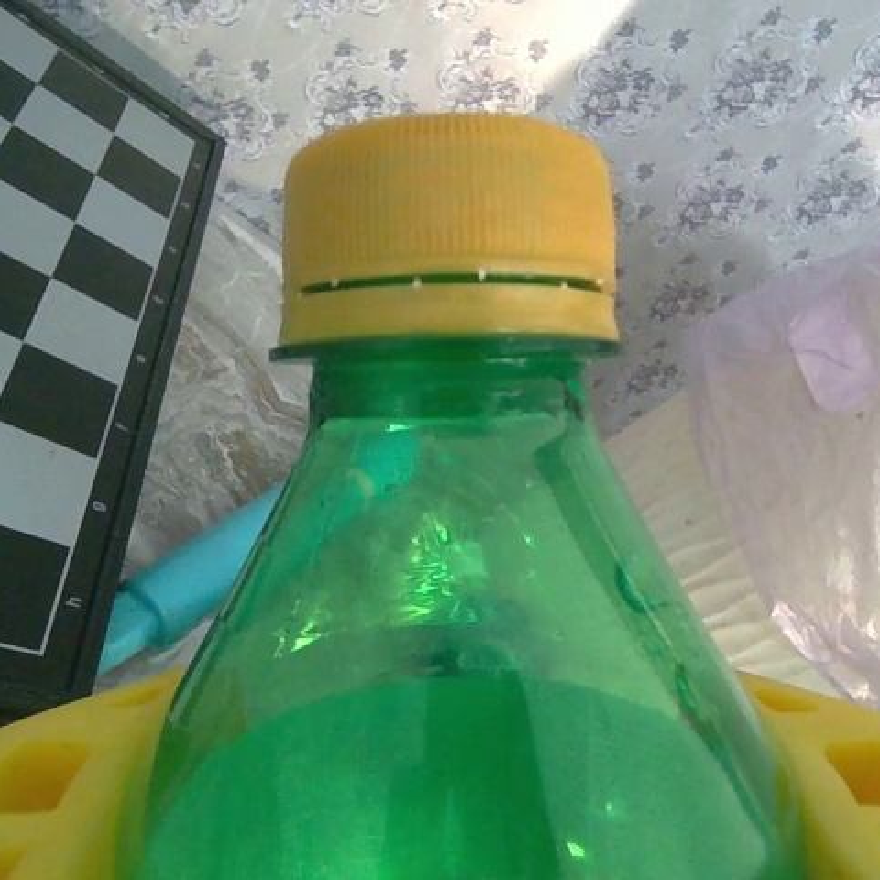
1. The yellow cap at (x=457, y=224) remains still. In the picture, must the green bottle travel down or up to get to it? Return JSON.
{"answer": "up"}
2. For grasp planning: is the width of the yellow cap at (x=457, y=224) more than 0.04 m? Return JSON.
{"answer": false}
